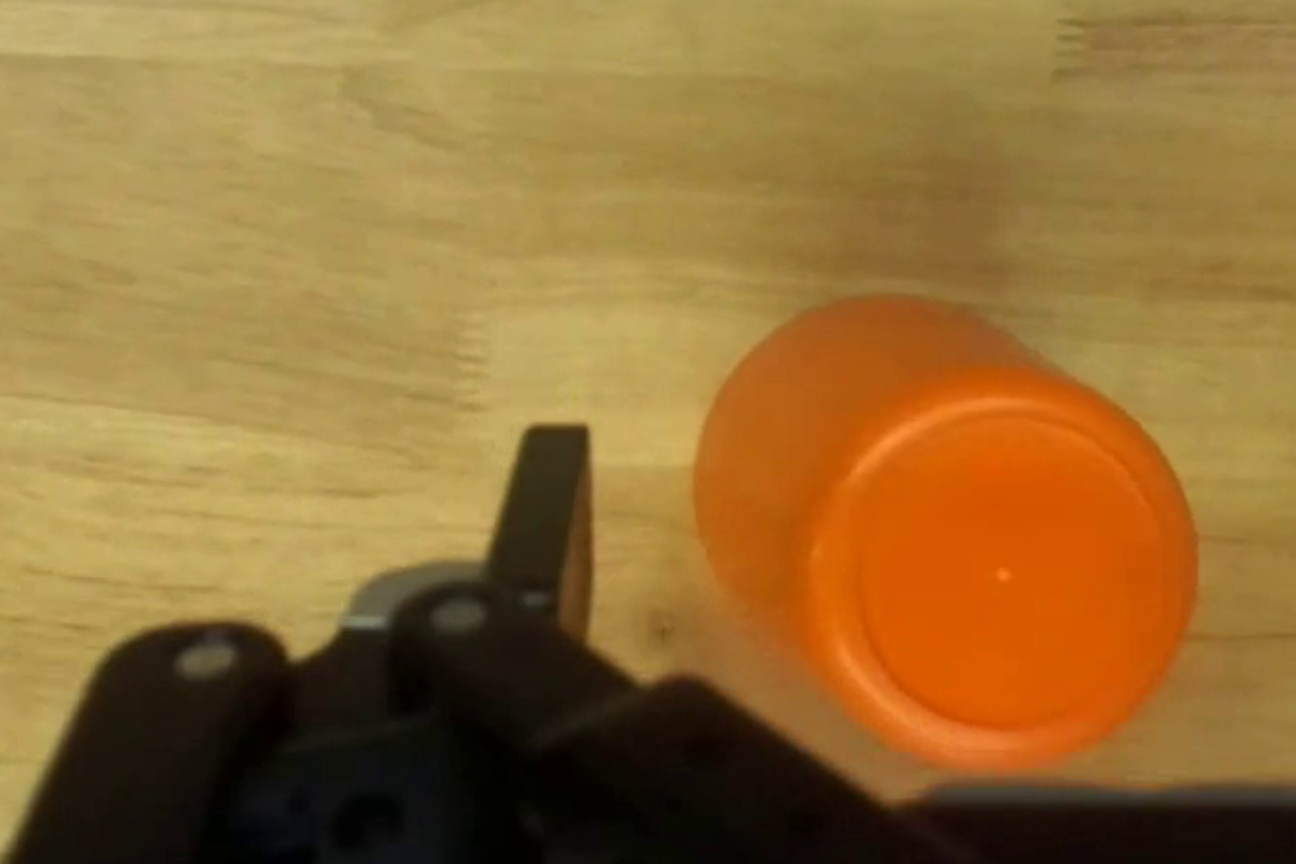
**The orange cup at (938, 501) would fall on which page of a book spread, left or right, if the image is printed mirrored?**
left

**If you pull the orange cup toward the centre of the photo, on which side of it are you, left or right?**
left

